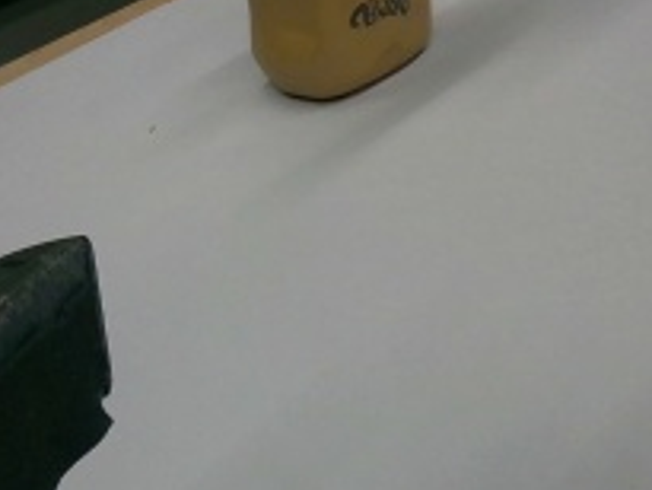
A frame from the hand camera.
**Give me the range from the camera to pixel x=335, y=217.**
Around 0.248 m.

**Which is farther from the spot the photo was taken from, pixel x=192, y=55 or pixel x=147, y=361?**
Pixel x=192, y=55.

**Depth reading at pixel x=558, y=103?**
Around 0.274 m.

